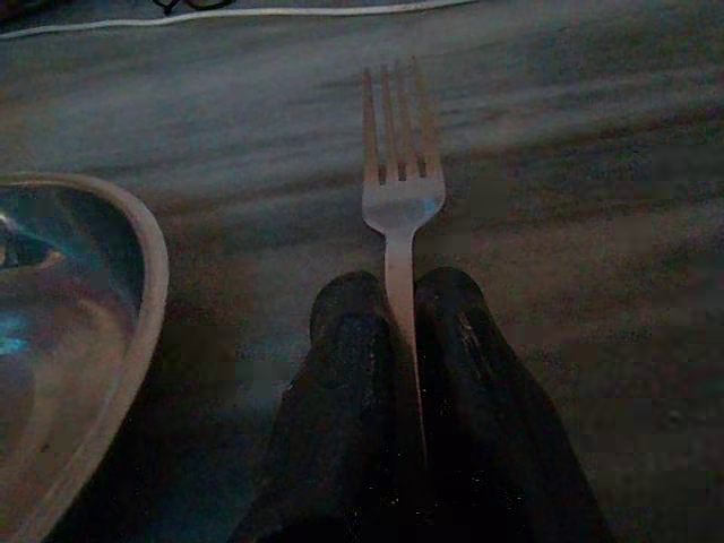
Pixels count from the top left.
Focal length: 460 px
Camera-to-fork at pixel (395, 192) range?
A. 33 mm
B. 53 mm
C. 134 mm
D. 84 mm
C
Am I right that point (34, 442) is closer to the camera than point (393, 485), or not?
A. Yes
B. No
B
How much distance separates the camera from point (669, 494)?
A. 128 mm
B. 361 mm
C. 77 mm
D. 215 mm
C
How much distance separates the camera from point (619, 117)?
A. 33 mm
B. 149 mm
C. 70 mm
B
